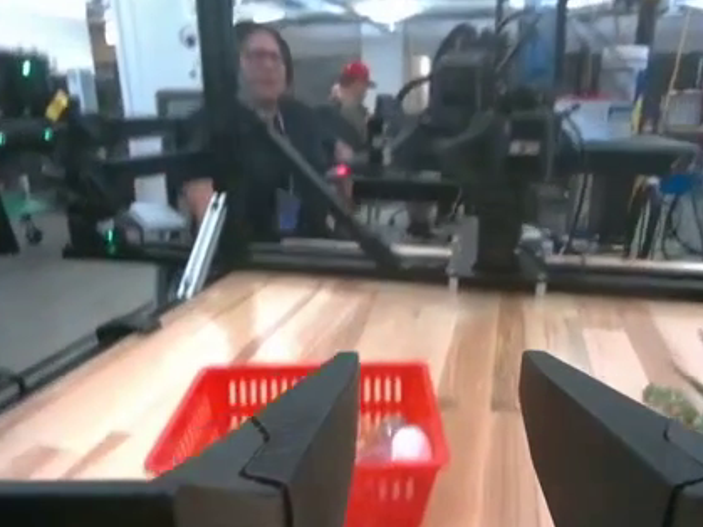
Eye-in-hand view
Q1. Please determine how far apart the spot at column 188, row 276 and the spot at column 640, row 12 are. I need it in meters. Number only.
A1. 1.395

Q2. camera to the spot at column 640, row 12 distance pls
I need it in meters. Number only.
A2. 1.421

Q3. Give me the depth of the spot at column 603, row 472. I need it in meters. Number only.
A3. 0.071

Q4. Less than 0.3 metres from the camera: is that where the spot at column 584, row 358 is?
A4. Nope.

Q5. Depth check: which is nearer the camera, the spot at column 374, row 281 or the spot at column 183, row 133?
A5. spot at column 374, row 281

Q6. How far is the spot at column 24, row 447 from me, looking through this camera, in meters? Number only.
A6. 0.394

Q7. How far is the spot at column 188, row 276 from me, looking through this camera, in meters? Number only.
A7. 0.707

